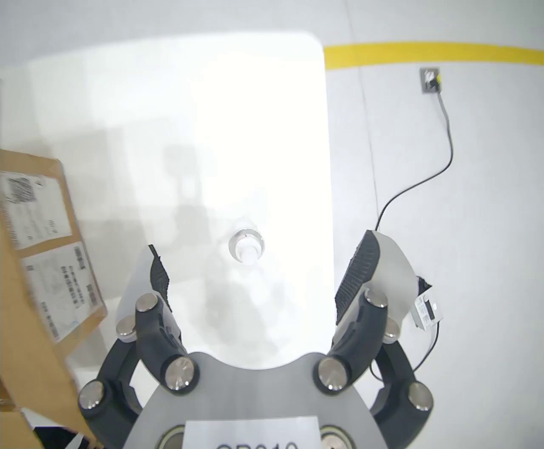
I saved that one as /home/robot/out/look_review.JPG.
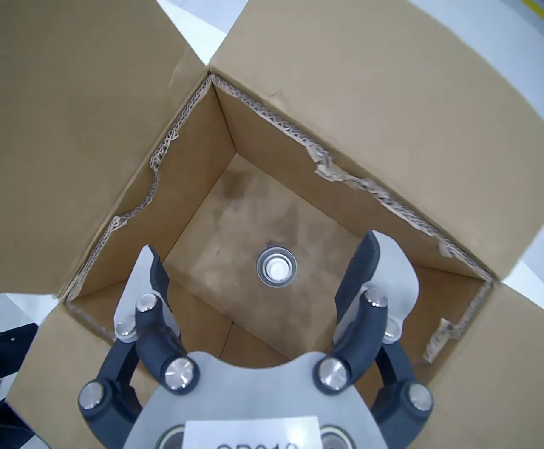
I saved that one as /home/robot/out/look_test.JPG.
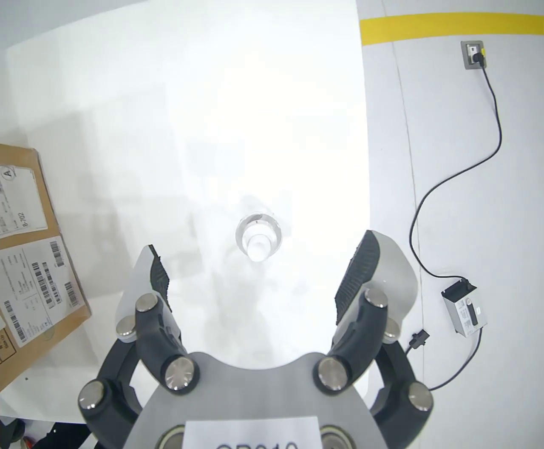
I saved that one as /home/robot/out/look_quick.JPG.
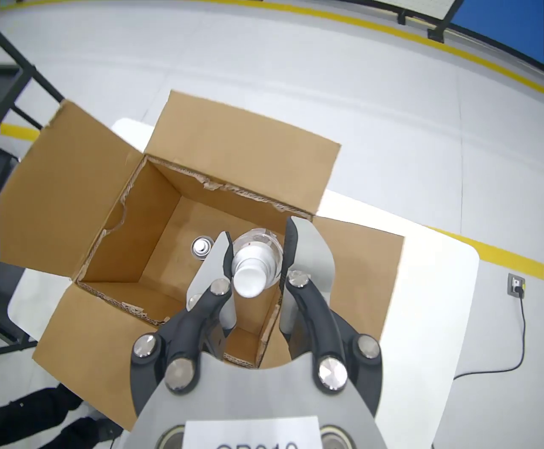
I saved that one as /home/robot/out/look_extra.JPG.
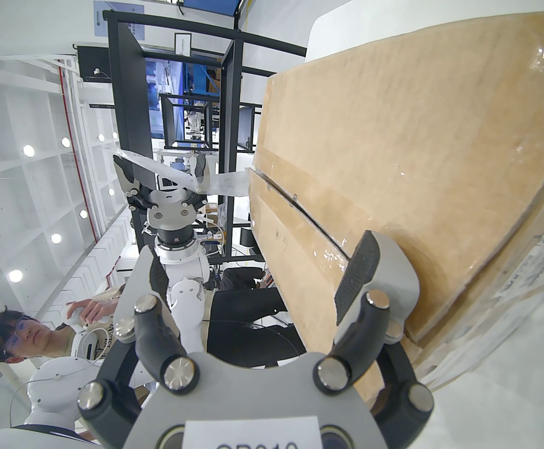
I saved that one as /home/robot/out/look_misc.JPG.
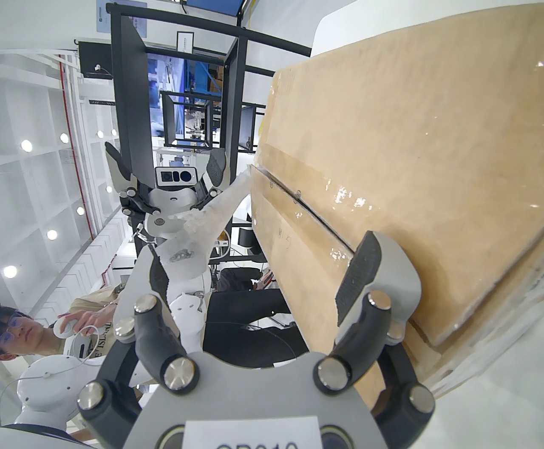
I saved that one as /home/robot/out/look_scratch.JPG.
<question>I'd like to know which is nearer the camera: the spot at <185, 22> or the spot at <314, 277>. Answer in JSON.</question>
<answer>{"result": "spot at <314, 277>"}</answer>
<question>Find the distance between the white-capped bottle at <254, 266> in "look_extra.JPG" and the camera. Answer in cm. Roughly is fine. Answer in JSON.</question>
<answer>{"result_cm": 10}</answer>
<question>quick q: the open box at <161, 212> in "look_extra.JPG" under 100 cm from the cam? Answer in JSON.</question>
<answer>{"result": true}</answer>
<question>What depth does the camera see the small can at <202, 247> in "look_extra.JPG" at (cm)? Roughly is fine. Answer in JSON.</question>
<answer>{"result_cm": 35}</answer>
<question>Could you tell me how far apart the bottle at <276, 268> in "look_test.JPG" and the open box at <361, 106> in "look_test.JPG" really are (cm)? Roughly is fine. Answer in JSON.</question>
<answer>{"result_cm": 23}</answer>
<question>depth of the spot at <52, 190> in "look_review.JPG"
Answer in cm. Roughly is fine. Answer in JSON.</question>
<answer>{"result_cm": 23}</answer>
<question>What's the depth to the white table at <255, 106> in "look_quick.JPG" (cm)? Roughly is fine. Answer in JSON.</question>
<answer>{"result_cm": 24}</answer>
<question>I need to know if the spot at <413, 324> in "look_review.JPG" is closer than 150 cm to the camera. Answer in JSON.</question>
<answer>{"result": true}</answer>
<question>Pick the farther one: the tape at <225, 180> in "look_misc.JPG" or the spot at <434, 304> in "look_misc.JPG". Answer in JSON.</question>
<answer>{"result": "tape at <225, 180> in \"look_misc.JPG\""}</answer>
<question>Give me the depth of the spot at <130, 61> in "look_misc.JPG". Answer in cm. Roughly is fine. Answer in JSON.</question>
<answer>{"result_cm": 57}</answer>
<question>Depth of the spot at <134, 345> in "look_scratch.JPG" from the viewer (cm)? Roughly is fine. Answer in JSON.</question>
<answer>{"result_cm": 7}</answer>
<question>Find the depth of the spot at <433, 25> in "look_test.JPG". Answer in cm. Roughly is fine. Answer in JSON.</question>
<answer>{"result_cm": 15}</answer>
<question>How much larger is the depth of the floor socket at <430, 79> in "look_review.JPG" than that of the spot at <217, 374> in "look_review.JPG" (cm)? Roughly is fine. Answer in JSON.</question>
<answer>{"result_cm": 87}</answer>
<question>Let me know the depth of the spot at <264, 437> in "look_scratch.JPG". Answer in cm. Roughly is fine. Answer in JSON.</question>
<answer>{"result_cm": 4}</answer>
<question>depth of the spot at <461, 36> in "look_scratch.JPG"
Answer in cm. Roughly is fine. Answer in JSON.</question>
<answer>{"result_cm": 7}</answer>
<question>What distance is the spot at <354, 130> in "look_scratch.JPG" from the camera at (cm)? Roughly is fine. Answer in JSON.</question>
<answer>{"result_cm": 12}</answer>
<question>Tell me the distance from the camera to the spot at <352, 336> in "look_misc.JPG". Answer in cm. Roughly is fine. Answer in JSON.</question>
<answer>{"result_cm": 7}</answer>
